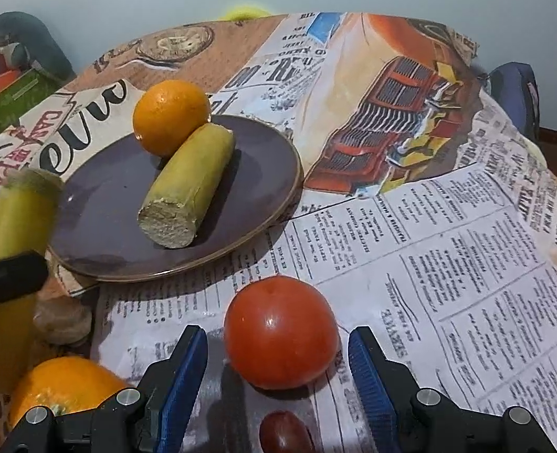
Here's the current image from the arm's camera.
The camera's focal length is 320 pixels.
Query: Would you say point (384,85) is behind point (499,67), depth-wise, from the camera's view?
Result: No
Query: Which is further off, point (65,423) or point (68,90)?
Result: point (68,90)
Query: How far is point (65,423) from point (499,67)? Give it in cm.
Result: 149
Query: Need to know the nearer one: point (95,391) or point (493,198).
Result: point (95,391)
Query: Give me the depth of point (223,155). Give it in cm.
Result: 22
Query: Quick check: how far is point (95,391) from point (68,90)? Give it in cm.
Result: 53
